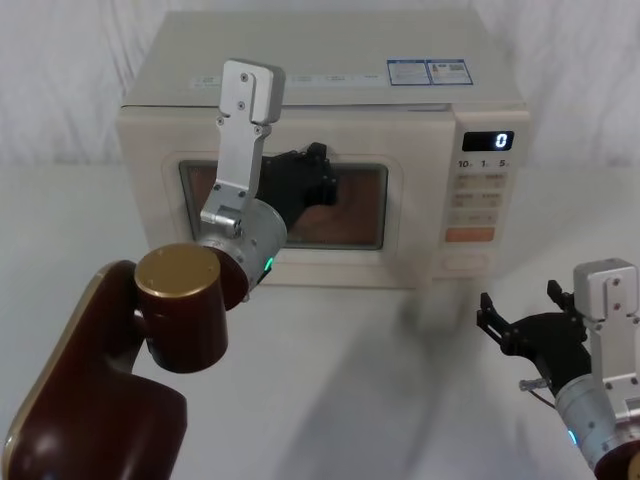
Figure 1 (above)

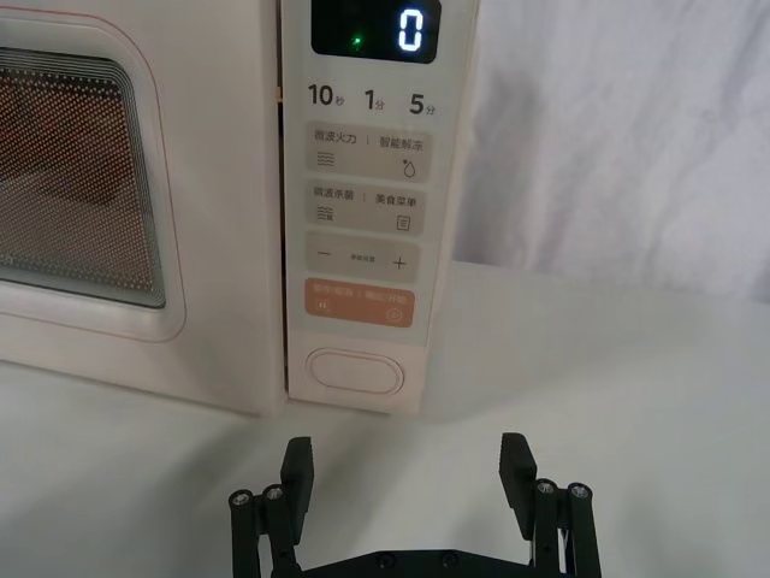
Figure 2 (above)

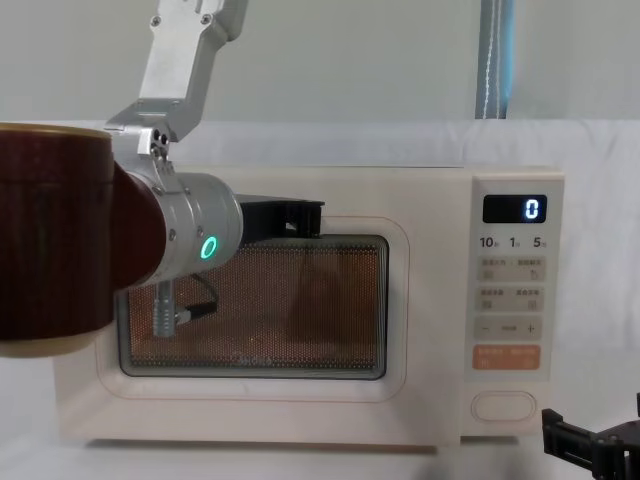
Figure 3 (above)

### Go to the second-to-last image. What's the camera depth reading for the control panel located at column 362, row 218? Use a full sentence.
From the look of it, the control panel located at column 362, row 218 is 231mm from the camera.

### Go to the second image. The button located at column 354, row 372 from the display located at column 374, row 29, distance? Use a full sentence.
The direct distance between the button located at column 354, row 372 and the display located at column 374, row 29 works out to 176mm.

